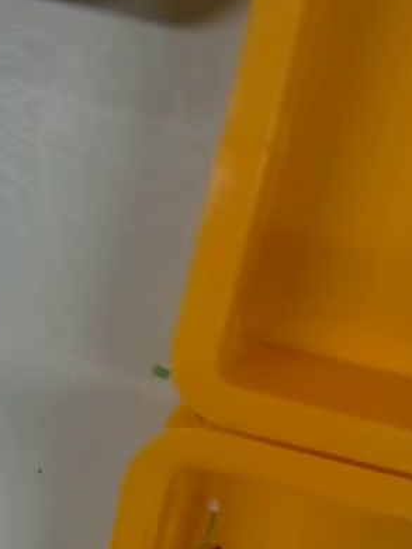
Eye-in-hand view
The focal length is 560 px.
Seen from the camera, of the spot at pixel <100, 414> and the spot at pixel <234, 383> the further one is the spot at pixel <100, 414>.
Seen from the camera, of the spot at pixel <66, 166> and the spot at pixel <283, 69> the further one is the spot at pixel <66, 166>.
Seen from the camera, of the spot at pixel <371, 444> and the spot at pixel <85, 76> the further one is the spot at pixel <85, 76>.
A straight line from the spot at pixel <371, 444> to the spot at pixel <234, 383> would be 52 millimeters long.
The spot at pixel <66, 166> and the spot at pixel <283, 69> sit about 116 millimeters from each other.
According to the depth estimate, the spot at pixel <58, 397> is 261 millimeters from the camera.
